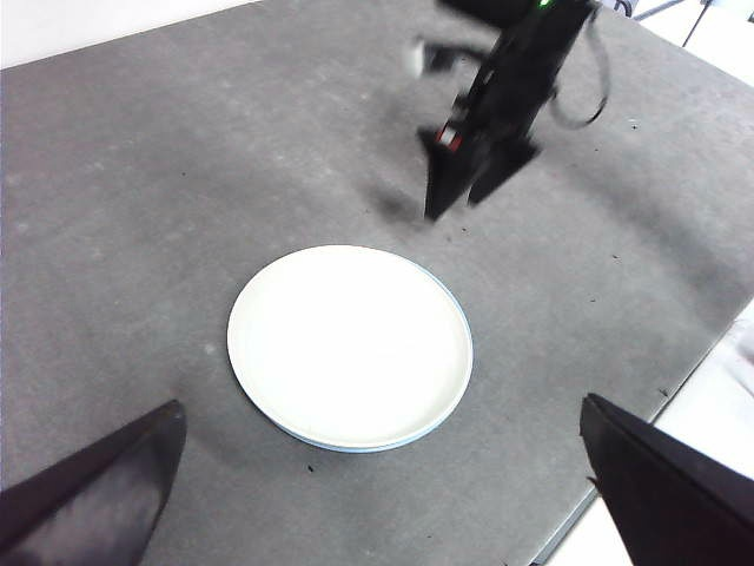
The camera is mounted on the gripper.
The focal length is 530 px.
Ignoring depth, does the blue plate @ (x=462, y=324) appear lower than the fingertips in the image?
No.
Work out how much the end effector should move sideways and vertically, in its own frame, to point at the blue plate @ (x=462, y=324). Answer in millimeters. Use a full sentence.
To line the gripper up with the blue plate @ (x=462, y=324) in its own frame, it should move 69 millimeters to the right and 136 millimeters down.
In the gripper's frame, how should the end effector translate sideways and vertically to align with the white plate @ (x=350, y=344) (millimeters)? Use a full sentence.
In the gripper's frame, pointing the fingers straight at the white plate @ (x=350, y=344) calls for a shift of 33 millimeters to the left and 148 millimeters down.
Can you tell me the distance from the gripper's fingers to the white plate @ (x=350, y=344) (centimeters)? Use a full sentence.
The Euclidean distance from the gripper fingertips to the white plate @ (x=350, y=344) is 35.7 centimeters.
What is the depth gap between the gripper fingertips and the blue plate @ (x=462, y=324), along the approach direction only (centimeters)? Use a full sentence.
For the fingertips to be even with the blue plate @ (x=462, y=324), the arm must advance 34.2 centimeters.
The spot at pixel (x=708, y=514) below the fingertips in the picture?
Yes.
